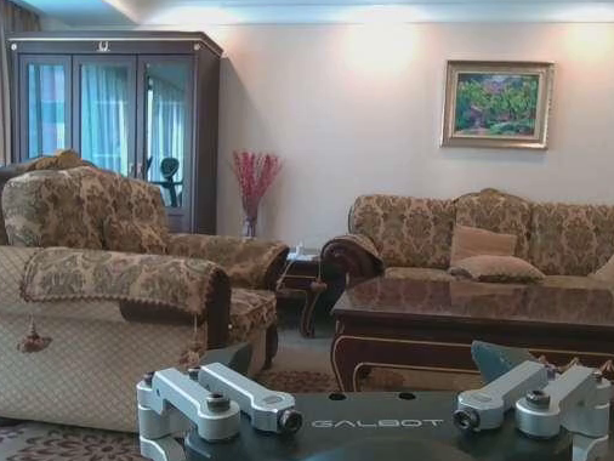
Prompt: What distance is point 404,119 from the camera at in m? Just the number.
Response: 3.72

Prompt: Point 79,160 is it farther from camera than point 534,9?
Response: no

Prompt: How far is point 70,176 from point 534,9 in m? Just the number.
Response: 3.40

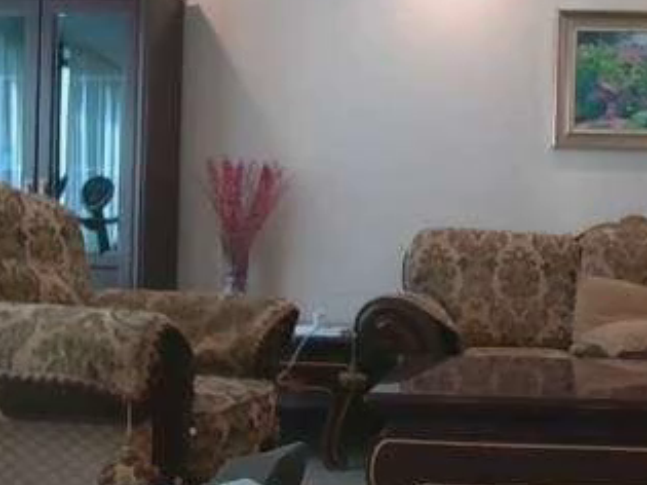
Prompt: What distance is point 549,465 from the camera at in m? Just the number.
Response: 1.63

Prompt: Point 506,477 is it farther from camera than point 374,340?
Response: no

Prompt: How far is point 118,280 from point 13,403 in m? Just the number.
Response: 2.10

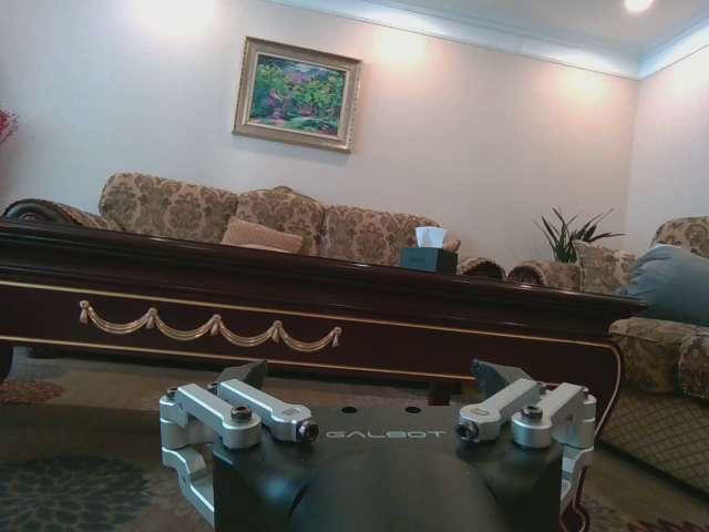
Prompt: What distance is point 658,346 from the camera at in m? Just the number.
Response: 1.23

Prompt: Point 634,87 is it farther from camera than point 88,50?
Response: yes

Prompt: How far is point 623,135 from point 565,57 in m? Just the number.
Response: 0.76

